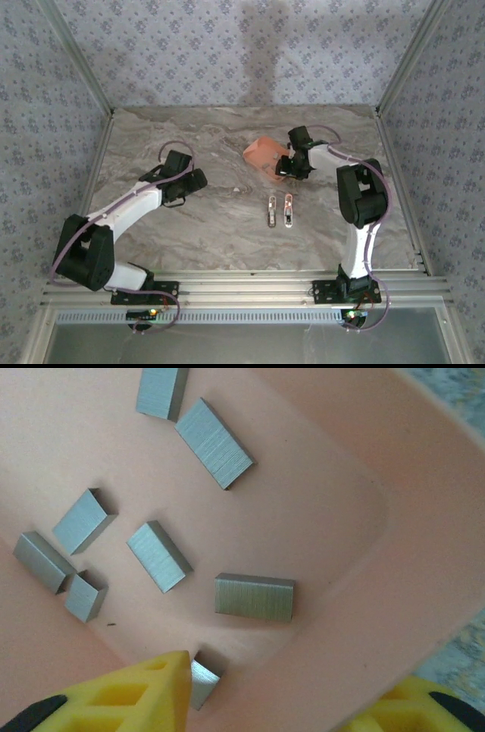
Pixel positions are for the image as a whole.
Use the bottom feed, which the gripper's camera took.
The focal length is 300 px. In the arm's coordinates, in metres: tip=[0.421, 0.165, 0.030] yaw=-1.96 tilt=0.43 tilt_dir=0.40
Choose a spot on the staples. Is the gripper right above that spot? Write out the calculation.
Staples: pixel (253, 597)
Going straight down, the gripper lands at: (255, 648)
Error right in the picture ≈ 0.002 m
Error up in the picture ≈ 0.020 m
Picture right, in the arm's axes = (cos(yaw), sin(yaw)) = (cos(-1.96), sin(-1.96)) = (-0.379, -0.925)
Picture up, in the arm's axes = (-sin(yaw), cos(yaw)) = (0.925, -0.379)
Move = error right * picture right + error up * picture up = 0.002 * (-0.379, -0.925) + 0.020 * (0.925, -0.379) = (0.018, -0.009) m
Goal = tip + move = (0.421, 0.165) + (0.018, -0.009) = (0.439, 0.156) m
Length of the move = sqrt(0.018^2 + (-0.009)^2) = 0.02012 m
Lined up (within 0.02 m)? 0.02012 >= 0.02, so no
